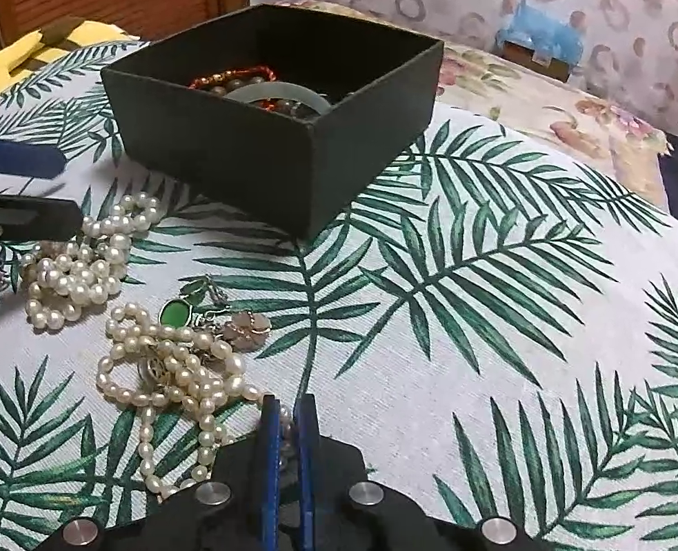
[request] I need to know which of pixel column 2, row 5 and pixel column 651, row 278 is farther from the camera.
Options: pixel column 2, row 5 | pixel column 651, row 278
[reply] pixel column 2, row 5
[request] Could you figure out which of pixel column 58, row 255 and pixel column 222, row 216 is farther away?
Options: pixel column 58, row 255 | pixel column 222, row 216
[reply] pixel column 222, row 216
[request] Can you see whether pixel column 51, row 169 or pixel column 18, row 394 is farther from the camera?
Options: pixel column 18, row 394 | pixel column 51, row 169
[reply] pixel column 51, row 169
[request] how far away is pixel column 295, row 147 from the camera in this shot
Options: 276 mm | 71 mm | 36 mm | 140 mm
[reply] 140 mm
